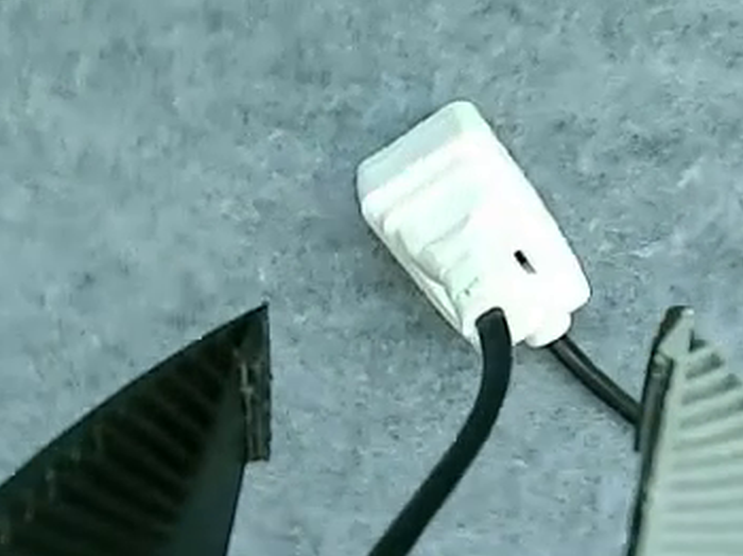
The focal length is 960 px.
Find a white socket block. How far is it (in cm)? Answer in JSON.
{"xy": [476, 226], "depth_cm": 19.0}
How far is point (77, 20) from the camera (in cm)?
19.7
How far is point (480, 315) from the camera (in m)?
0.193
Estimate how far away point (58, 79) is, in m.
0.202
